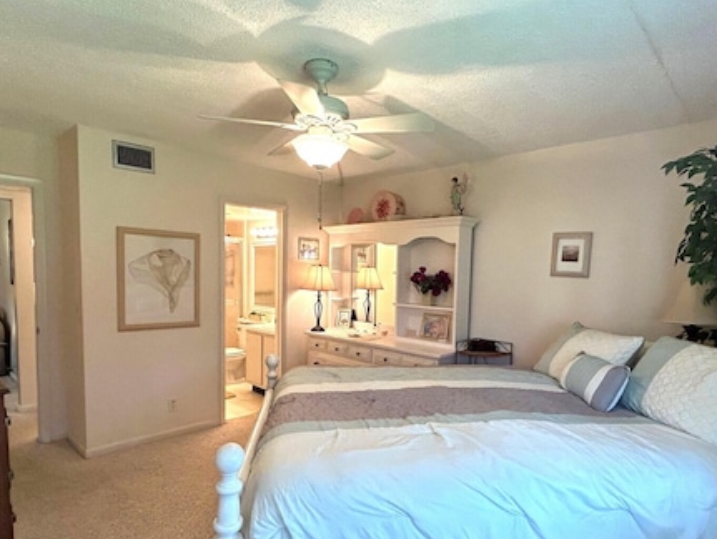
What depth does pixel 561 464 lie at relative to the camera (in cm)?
147

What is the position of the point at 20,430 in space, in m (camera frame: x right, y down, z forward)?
(-2.98, 1.44, 3.93)

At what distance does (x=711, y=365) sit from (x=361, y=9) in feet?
6.61

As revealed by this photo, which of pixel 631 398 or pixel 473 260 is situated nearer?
pixel 631 398

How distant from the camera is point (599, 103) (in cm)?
256

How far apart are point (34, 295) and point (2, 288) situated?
108 inches

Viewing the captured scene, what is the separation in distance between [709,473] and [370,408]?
1.29 metres

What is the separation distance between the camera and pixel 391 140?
3.37 meters

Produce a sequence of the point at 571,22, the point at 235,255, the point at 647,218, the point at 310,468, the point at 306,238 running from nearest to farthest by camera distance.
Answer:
1. the point at 310,468
2. the point at 571,22
3. the point at 647,218
4. the point at 306,238
5. the point at 235,255

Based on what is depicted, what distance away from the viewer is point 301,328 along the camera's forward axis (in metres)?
4.69

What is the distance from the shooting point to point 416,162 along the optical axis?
401cm

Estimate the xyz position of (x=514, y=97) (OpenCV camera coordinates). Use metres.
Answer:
(0.86, -0.92, 2.52)

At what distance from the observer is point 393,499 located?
4.50 feet

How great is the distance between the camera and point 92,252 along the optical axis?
339 cm

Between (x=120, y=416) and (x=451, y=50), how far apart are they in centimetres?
341

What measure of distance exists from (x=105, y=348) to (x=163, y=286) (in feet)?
2.10

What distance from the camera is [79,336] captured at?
340 cm

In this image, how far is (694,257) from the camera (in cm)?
231

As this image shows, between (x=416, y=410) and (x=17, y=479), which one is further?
(x=17, y=479)

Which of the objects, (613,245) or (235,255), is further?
(235,255)

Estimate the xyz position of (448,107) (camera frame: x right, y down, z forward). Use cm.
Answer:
(53, -92, 269)

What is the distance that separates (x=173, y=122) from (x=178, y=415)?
7.71 feet

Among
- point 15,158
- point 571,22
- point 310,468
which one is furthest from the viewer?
point 15,158
